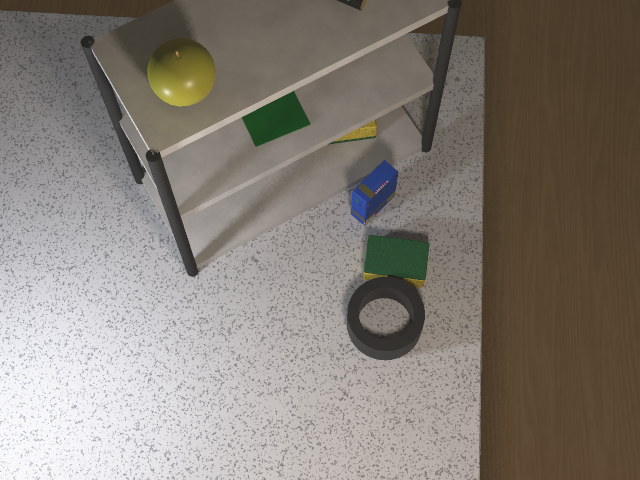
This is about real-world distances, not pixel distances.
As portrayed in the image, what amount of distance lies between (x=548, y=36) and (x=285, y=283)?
135.3 cm

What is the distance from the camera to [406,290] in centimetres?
149.5

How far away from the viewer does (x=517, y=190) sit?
2.472m

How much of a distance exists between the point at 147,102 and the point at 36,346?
1.548ft

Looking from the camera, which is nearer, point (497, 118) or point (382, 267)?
point (382, 267)

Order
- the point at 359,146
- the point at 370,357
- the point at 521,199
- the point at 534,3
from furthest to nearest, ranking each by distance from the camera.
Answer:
the point at 534,3
the point at 521,199
the point at 359,146
the point at 370,357

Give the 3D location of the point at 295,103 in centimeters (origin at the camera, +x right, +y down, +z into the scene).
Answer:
(-3.3, -18.1, 142.8)

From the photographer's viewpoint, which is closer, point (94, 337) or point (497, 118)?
point (94, 337)

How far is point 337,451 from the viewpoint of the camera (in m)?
1.462

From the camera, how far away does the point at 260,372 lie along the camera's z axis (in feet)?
4.928

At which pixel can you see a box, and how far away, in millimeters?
[374, 192], 1507 millimeters

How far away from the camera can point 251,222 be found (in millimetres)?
1569

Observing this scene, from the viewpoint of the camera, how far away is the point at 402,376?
1499mm

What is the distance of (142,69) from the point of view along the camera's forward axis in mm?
1238

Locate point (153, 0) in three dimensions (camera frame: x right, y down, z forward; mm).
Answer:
(-413, -594, 2664)

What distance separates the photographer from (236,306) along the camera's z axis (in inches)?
60.53

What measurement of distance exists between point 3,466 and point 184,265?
366 millimetres

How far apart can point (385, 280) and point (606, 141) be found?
1.205m
